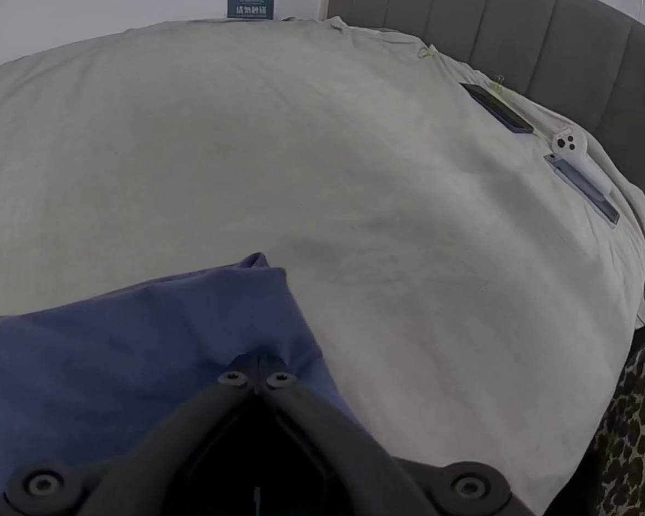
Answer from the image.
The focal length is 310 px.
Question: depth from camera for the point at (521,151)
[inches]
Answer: Its depth is about 15.1 inches.

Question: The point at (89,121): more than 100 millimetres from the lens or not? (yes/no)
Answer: yes

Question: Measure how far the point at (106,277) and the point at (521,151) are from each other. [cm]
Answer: Looks like 50.2 centimetres.

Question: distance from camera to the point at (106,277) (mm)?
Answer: Close to 139 millimetres.

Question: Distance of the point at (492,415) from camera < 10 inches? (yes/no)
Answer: yes

